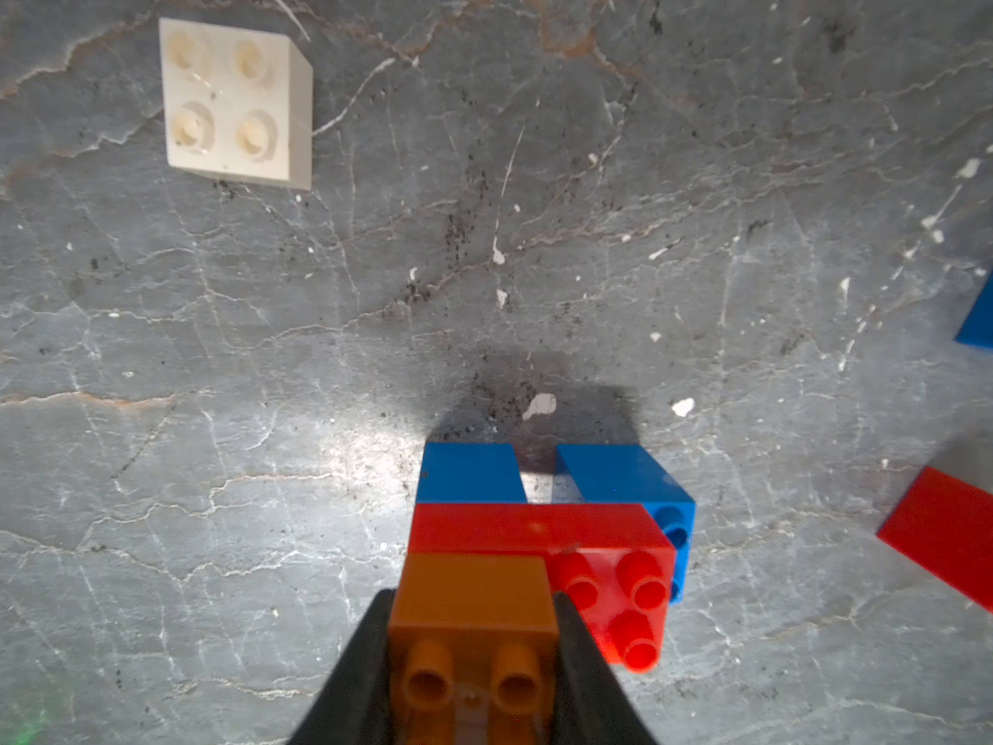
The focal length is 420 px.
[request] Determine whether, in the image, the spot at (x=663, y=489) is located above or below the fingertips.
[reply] The spot at (x=663, y=489) appears above the fingertips in the image.
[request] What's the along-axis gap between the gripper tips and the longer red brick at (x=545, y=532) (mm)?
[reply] 16 mm along the approach axis.
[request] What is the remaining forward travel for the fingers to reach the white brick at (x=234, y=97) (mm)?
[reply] 61 mm ahead.
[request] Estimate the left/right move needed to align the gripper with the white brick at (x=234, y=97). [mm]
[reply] 62 mm left, more or less.
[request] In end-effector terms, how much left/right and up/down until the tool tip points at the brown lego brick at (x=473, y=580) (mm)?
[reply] Translate 1 mm left and 12 mm up.
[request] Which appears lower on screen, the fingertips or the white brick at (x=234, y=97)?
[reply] The fingertips are lower in the photo.
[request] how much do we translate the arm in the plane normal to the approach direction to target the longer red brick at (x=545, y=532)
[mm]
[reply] 17 mm right and 6 mm up should do it.
